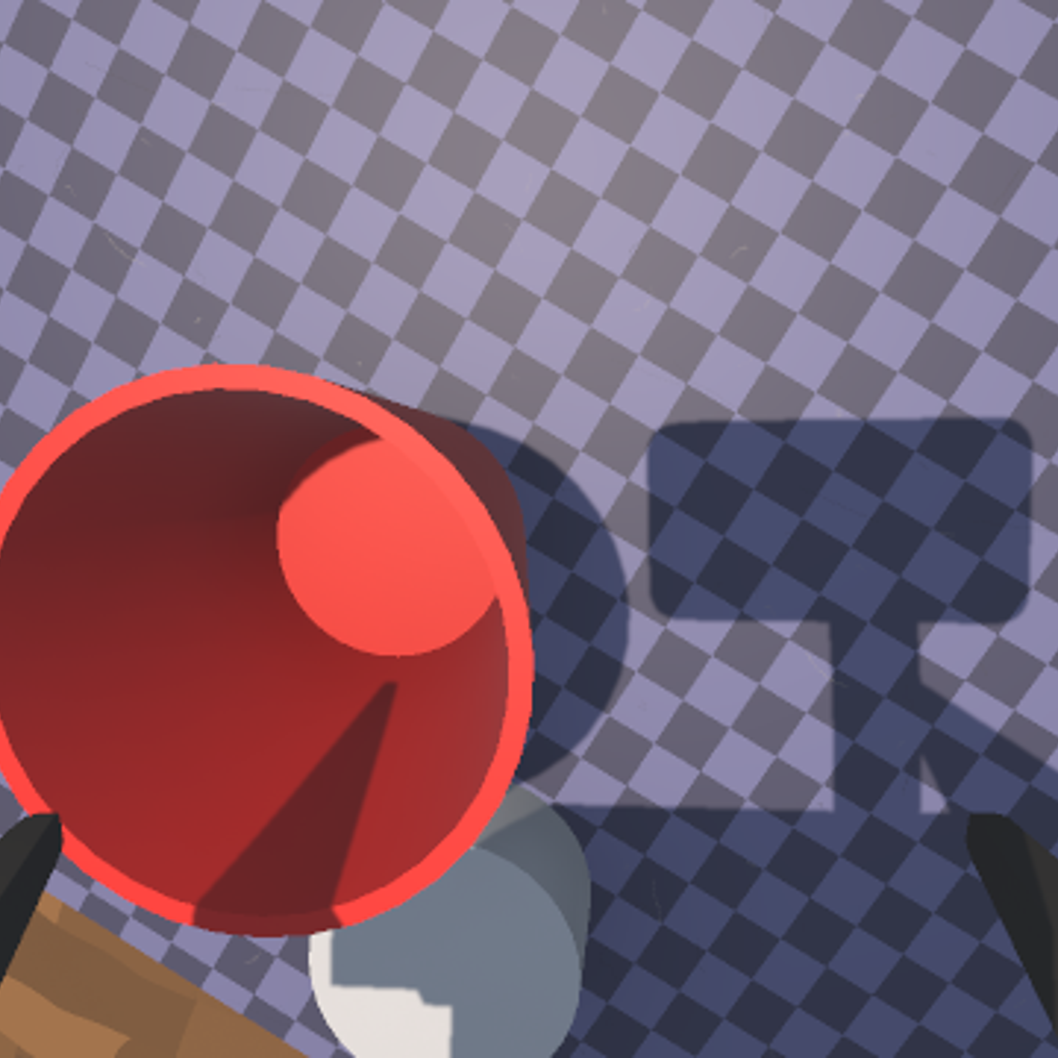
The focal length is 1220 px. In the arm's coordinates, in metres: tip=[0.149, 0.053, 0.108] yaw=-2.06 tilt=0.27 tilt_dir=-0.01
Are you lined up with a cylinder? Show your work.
Cylinder: at (468, 950)
Where the gripper would land: (587, 575)
Error right in the image ~ -0.019 m
Error up in the image ~ -0.062 m
Image right, in the arm's axes = (cos(yaw), sin(yaw)) = (cos(-2.06), sin(-2.06)) = (-0.470, -0.883)
Image up, in the arm's axes = (-sin(yaw), cos(yaw)) = (0.883, -0.470)
Move = error right * image right + error up * image up = -0.019 * (-0.470, -0.883) + (-0.062) * (0.883, -0.470) = (-0.046, 0.046) m
Goal = tip + move = (0.149, 0.053) + (-0.046, 0.046) = (0.103, 0.099) m
Distance to move = sqrt((-0.046)**2 + 0.046**2) = 0.065 m
Lined up (within 0.02 m)? 0.065 >= 0.02, so no
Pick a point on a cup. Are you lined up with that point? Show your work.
Cup: at (254, 645)
Where the gripper would land: (587, 575)
Error right in the image ~ -0.060 m
Error up in the image ~ -0.009 m
Image right, in the arm's axes = (cos(yaw), sin(yaw)) = (cos(-2.06), sin(-2.06)) = (-0.470, -0.883)
Image up, in the arm's axes = (-sin(yaw), cos(yaw)) = (0.883, -0.470)
Move = error right * image right + error up * image up = -0.060 * (-0.470, -0.883) + (-0.009) * (0.883, -0.470) = (0.020, 0.057) m
Goal = tip + move = (0.149, 0.053) + (0.020, 0.057) = (0.169, 0.110) m
Distance to move = sqrt(0.020**2 + 0.057**2) = 0.060 m
Lined up (within 0.02 m)? 0.060 >= 0.02, so no
